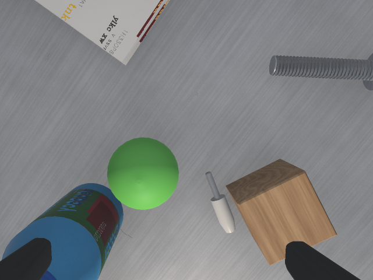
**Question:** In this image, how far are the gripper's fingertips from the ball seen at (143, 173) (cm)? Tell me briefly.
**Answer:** The ball seen at (143, 173) lies roughly 6.0cm from the fingertips.

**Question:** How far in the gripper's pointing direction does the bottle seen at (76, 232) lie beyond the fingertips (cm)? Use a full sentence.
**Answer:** The along-axis distance from the fingertips to the bottle seen at (76, 232) works out to 2.7cm.

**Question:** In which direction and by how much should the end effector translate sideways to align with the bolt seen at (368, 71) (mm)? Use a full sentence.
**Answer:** The side offset from the fingertips to the bolt seen at (368, 71) works out to 115mm right.

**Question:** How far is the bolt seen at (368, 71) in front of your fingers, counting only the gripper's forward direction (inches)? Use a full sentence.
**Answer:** The gripper's remaining advance to be level with the bolt seen at (368, 71) is 3.2in.

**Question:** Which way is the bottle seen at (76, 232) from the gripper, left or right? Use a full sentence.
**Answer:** With respect to the fingers, the bottle seen at (76, 232) is located on the left.

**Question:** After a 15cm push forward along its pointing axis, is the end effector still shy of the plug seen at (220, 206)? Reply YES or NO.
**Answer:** NO

